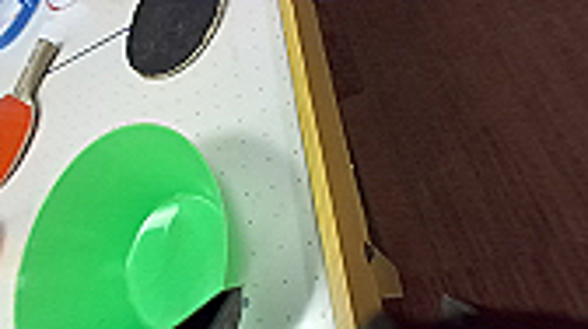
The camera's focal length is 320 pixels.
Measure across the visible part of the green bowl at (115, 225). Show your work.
Physical size: about 15.0 cm
Opposite edges: (33, 225), (225, 225)
Size in pixels = 225 - 33 = 192 px
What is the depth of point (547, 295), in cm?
73.3
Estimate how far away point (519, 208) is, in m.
0.813
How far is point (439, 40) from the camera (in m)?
1.032
